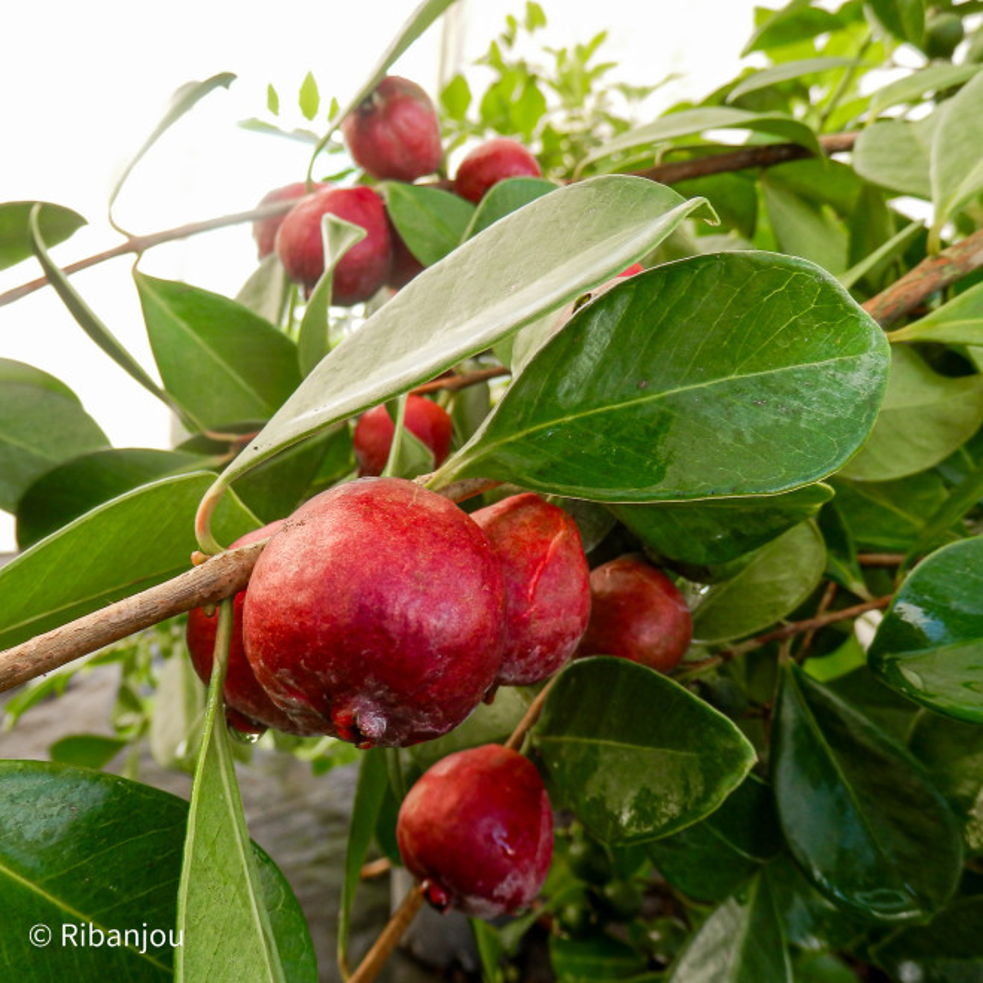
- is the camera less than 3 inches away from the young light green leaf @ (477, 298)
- Nope.
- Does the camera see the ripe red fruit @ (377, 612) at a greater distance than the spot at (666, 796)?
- Nope.
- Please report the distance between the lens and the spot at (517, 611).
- 6.1 inches.
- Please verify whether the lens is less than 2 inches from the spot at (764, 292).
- Nope.
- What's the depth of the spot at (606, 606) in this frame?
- 7.6 inches.
